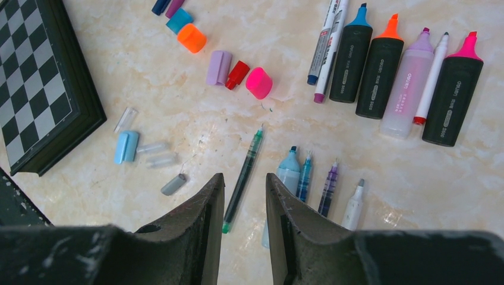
Question: Would the gripper have to move left or right to meet the white pen located at (441, 48)?
Options: right | left
Answer: right

Question: Would the gripper have to move left or right to meet the chessboard located at (51, 110)?
Options: right | left
Answer: left

Question: Would the gripper have to move left or right to meet the white marker located at (333, 44)?
Options: right | left
Answer: right

Question: How far does the hand need to go straight ahead to be even with the white pen located at (441, 48)?
Options: 12.8 centimeters | 6.6 centimeters | 24.6 centimeters | 3.5 centimeters
Answer: 12.8 centimeters

Question: How much distance separates the camera from the chessboard located at (51, 110)?
Options: 243.2 centimeters | 128.6 centimeters | 35.9 centimeters | 68.0 centimeters
Answer: 35.9 centimeters

